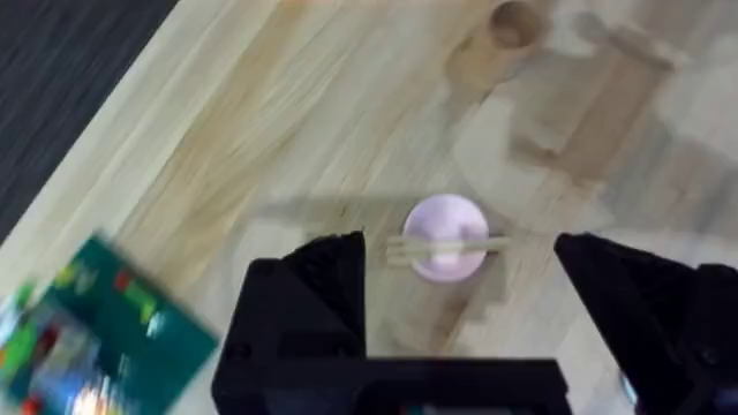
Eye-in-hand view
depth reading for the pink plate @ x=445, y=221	397 mm.
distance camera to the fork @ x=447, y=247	394 mm.
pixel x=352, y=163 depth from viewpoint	409 mm.
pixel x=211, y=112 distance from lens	416 mm.
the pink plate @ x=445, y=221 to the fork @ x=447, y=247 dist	24 mm.
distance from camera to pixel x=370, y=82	417 mm.
